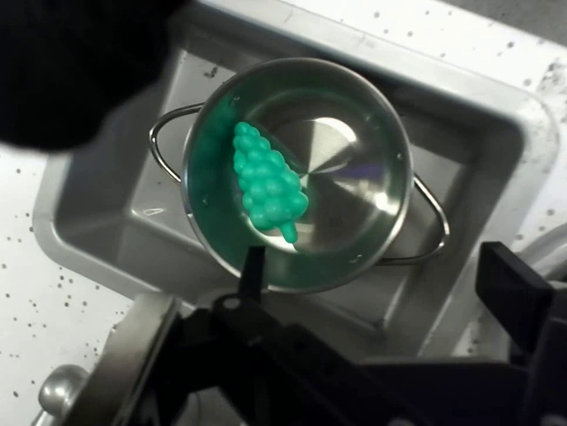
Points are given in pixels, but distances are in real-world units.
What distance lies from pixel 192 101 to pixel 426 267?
17.8cm

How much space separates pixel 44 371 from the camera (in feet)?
0.989

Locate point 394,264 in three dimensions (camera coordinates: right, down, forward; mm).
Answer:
(59, 27, 228)

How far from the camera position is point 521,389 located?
0.276 feet

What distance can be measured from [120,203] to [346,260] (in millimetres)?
166

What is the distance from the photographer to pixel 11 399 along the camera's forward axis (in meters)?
0.312

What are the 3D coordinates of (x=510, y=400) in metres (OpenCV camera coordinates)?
(0.044, 0.036, 0.082)

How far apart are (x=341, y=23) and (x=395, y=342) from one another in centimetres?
17.2

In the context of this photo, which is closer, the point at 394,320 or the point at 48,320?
the point at 394,320

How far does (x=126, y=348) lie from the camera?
0.330ft

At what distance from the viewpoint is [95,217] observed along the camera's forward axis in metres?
0.290

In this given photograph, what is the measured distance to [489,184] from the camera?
21.5 cm

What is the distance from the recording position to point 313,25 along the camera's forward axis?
21.9 cm

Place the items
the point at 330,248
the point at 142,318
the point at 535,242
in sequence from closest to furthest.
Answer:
the point at 142,318 → the point at 535,242 → the point at 330,248

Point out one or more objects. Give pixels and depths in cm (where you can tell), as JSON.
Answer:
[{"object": "wire handle", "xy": [446, 230]}, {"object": "pot", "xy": [373, 120], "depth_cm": 21.7}]

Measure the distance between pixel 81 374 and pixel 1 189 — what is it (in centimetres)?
13.4

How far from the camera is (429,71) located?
0.679ft

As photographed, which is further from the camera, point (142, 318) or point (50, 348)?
point (50, 348)
